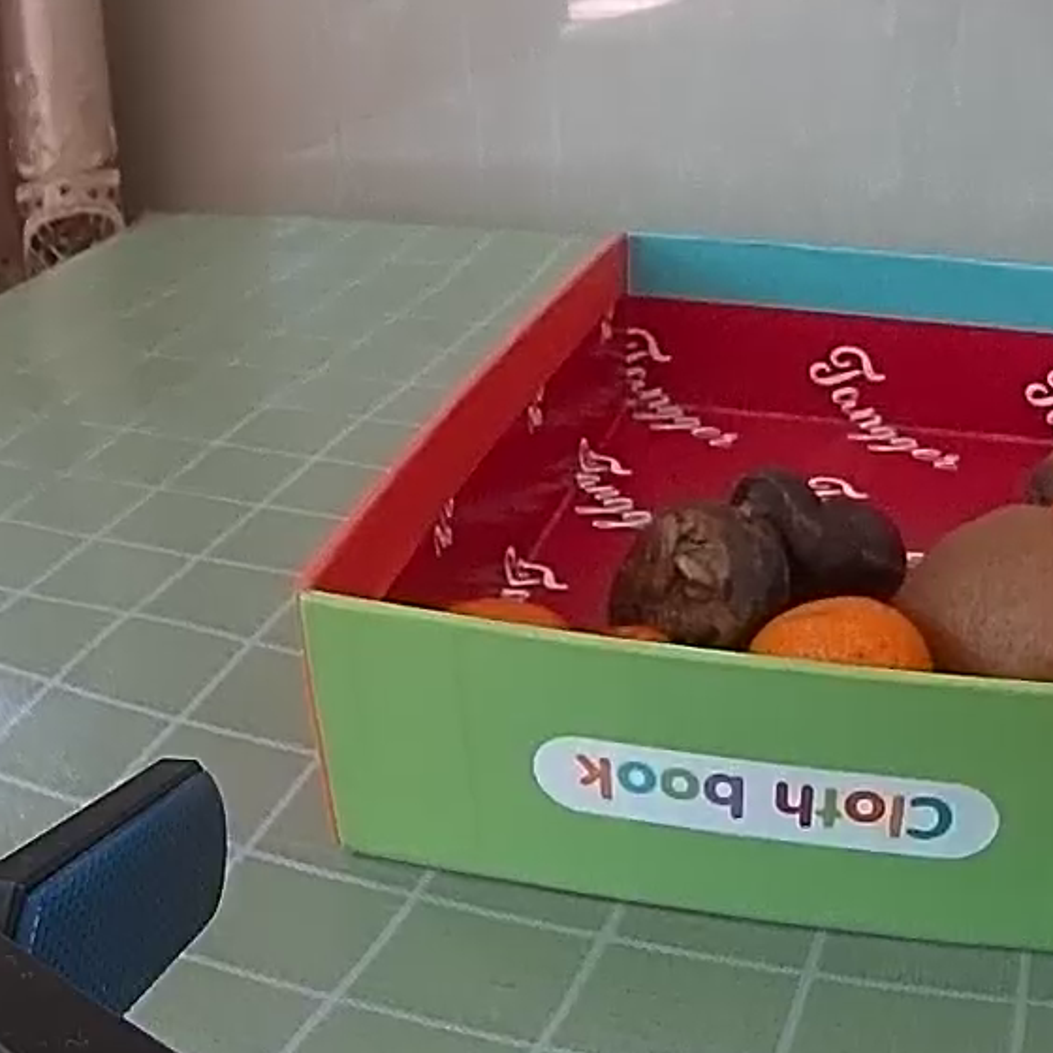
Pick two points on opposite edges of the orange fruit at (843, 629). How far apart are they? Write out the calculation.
Actual span ≈ 3.0 cm
Endpoints: (770, 623), (921, 637)
Apparent span = √((921 − 770)² + (637 − 623)²) = 152 px
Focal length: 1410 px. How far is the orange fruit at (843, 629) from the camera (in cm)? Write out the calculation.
Distance = focal length × actual span ÷ apparent span = 1410 × 3.0 ÷ 152 = 27.8 cm
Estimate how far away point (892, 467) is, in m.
0.420
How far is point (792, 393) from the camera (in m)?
0.451
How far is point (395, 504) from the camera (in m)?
0.279
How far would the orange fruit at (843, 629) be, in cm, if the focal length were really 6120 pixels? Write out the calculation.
Distance = focal length × actual span ÷ apparent span = 6120 × 3.0 ÷ 152 = 120.8 cm
